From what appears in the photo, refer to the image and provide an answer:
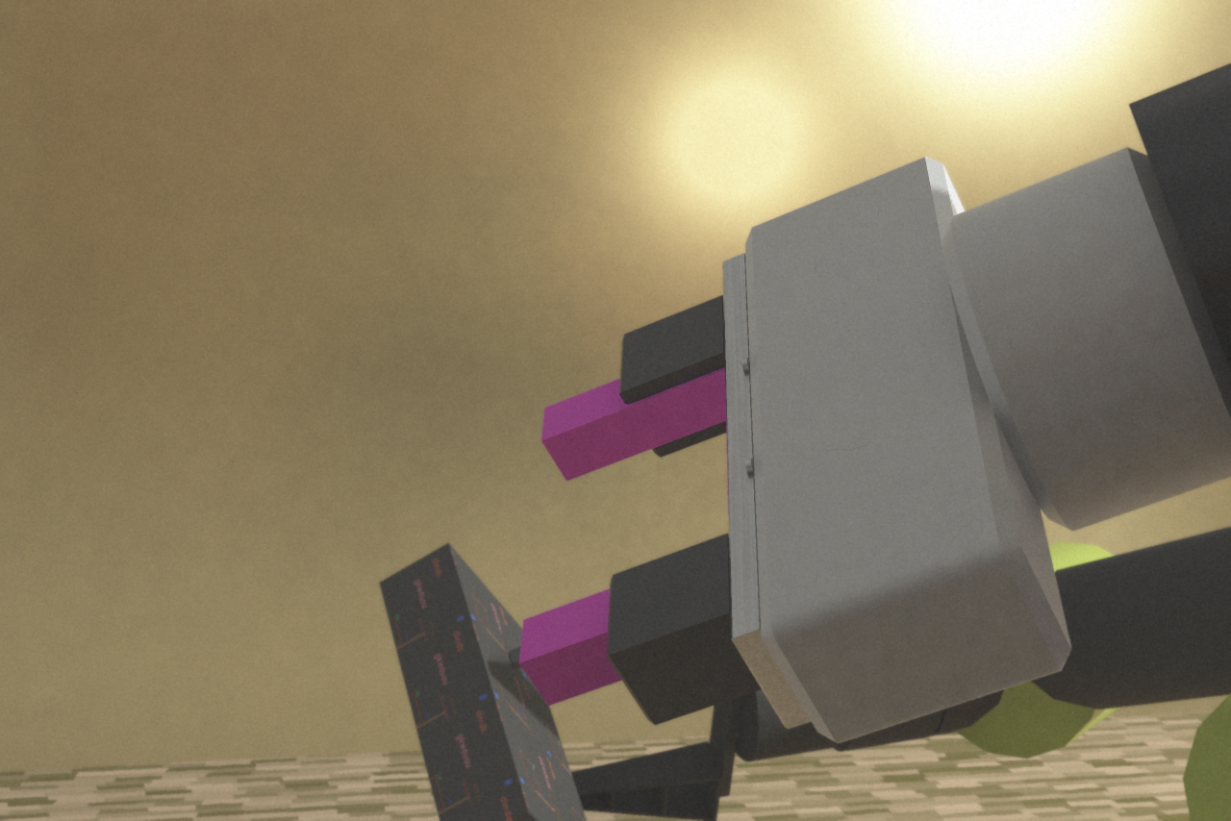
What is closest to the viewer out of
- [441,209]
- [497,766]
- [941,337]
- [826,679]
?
[826,679]

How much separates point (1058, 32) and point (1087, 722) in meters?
2.923

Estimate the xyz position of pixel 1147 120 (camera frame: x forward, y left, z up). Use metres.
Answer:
(0.367, -0.094, 0.051)

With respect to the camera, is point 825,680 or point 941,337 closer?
point 825,680

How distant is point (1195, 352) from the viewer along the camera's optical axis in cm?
35.7

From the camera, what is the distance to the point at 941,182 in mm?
436

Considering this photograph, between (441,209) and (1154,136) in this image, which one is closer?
(1154,136)

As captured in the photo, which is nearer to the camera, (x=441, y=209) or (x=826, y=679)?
(x=826, y=679)

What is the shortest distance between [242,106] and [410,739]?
3.901ft

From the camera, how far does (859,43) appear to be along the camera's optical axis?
3735 mm

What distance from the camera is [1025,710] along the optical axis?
3.382 ft

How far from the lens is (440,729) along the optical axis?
38.02 inches

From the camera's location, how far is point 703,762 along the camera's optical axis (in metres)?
1.062

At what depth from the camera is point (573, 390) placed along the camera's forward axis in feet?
12.363

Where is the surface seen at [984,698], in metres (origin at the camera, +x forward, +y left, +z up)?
(1.034, -0.184, -0.144)

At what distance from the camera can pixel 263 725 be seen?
379.7cm

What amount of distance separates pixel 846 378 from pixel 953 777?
101.5 centimetres

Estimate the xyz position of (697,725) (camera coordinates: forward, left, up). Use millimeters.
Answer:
(3849, -153, -585)

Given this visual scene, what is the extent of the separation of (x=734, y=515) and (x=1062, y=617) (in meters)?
0.063

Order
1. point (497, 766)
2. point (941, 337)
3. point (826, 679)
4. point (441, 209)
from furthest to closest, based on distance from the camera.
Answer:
point (441, 209)
point (497, 766)
point (941, 337)
point (826, 679)

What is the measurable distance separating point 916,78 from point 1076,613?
2.878m

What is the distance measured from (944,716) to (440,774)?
10.20 inches

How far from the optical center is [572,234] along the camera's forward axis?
3.738 meters
